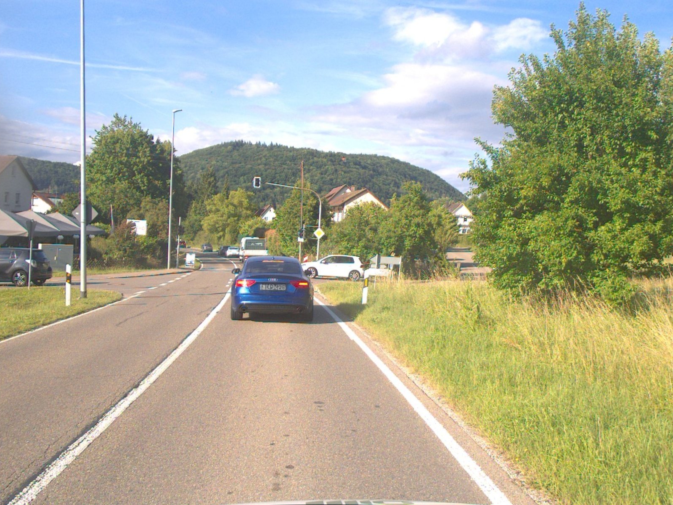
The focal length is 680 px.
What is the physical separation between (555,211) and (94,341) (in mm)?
9741

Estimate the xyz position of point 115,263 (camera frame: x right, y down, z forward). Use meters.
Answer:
(-14.31, 0.69, 43.75)

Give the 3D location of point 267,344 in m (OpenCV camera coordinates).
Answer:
(-1.13, 1.43, 11.13)

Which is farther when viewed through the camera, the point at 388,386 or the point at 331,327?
the point at 331,327

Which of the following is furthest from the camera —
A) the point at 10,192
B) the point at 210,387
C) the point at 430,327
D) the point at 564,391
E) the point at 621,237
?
the point at 10,192

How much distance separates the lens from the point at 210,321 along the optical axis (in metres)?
14.3

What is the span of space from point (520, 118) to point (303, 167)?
54.6m

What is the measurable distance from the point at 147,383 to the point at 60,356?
2.41 metres

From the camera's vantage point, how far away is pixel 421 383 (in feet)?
26.4

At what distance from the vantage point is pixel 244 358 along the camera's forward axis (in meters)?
9.60

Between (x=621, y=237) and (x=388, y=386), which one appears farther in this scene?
(x=621, y=237)

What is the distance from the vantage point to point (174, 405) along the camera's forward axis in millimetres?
6591

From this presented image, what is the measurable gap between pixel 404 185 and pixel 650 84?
106ft

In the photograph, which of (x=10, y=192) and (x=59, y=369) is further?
(x=10, y=192)

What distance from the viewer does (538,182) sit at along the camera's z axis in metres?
14.1

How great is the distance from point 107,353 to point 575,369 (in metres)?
6.43

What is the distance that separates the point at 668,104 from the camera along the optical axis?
13673mm

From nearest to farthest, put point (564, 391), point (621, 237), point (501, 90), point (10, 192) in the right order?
1. point (564, 391)
2. point (621, 237)
3. point (501, 90)
4. point (10, 192)

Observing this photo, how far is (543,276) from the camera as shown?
15266mm

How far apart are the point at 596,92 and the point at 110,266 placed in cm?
3542

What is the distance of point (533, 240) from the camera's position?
1428cm

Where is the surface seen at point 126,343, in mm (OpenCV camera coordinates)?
(-3421, 1407, 11020)

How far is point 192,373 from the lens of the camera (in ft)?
27.4
